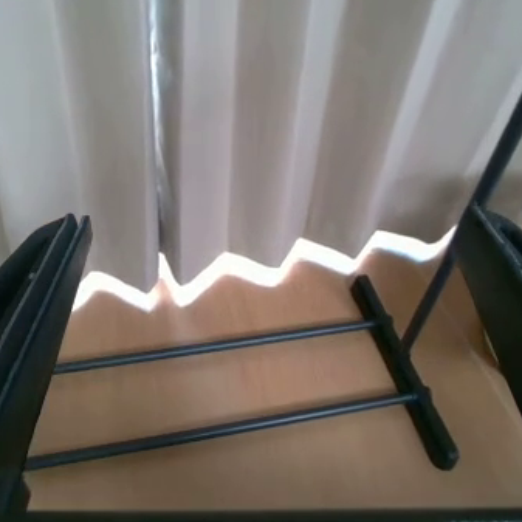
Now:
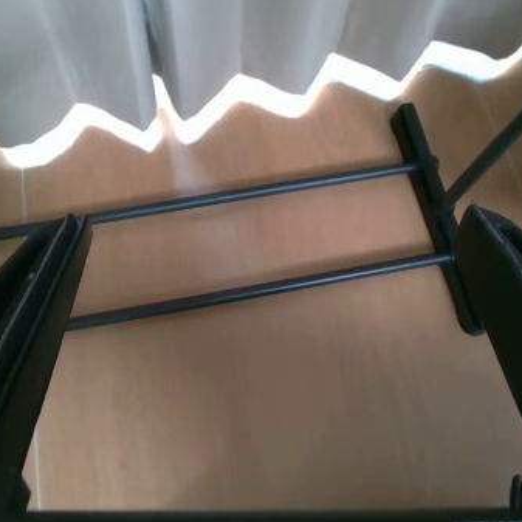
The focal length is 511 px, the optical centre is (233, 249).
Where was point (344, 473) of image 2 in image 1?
out of view
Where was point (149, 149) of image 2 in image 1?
[149, 310]
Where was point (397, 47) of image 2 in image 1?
[349, 231]
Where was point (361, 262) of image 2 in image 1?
[335, 403]
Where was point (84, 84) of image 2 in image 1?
[101, 255]
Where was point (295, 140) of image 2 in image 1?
[272, 304]
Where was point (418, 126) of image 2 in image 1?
[373, 291]
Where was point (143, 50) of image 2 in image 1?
[154, 227]
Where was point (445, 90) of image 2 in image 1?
[392, 268]
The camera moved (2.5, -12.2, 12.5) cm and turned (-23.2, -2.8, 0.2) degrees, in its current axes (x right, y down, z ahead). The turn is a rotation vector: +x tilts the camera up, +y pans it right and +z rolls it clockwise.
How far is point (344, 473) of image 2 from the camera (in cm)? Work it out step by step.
Same point in image 1: out of view, so can't triangulate
Depth ≈ 67.9 cm
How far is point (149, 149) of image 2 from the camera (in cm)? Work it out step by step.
Same point in image 1: (149, 310)
Lens distortion: small
Without the rotation = (149, 310) rotated by (23.2, 2.8, -0.2) degrees = (172, 99)
Disparity in y = 99 − 149 = -50 px
Pixels from centre = 99 − 249 = -150 px
Depth = (focal length × move down − pixels from centre × move ahead) / disparity = (511 × (-12.2) − (-150) × 12.5) / (-50) = (-6234.2 − (-1875)) / (-50) = -4359.2 / (-50) = 87.2 cm
